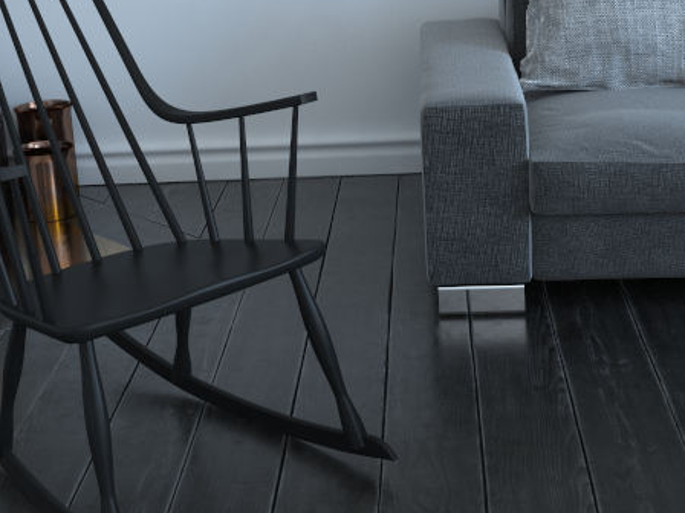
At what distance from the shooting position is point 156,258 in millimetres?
2413

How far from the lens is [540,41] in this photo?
3.25 m

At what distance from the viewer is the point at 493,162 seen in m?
2.85

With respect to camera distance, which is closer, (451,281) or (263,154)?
(451,281)

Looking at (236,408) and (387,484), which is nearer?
(387,484)

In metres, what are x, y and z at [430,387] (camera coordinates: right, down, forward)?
(0.17, 0.25, 2.67)

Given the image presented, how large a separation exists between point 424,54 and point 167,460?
1355 mm

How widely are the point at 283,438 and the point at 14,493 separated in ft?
1.59

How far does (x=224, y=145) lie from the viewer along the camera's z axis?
13.3 ft

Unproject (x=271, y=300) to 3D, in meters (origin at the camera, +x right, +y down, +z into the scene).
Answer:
(-0.17, 0.10, 3.14)

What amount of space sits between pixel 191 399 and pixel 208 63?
62.2 inches

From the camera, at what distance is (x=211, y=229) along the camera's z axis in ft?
8.10

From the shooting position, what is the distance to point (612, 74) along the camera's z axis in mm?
3214

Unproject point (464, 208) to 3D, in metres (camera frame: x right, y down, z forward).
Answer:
(0.26, -0.10, 2.89)

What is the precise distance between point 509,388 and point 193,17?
1790 mm

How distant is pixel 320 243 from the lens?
229cm

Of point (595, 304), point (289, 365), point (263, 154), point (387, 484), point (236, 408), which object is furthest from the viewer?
point (263, 154)

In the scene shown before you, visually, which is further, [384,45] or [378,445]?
[384,45]

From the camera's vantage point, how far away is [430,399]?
103 inches

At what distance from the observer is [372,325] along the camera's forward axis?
297 centimetres

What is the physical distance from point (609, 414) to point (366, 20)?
1754mm

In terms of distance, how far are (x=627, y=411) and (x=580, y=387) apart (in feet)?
0.42

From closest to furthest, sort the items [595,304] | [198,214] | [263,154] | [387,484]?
[387,484] < [595,304] < [198,214] < [263,154]
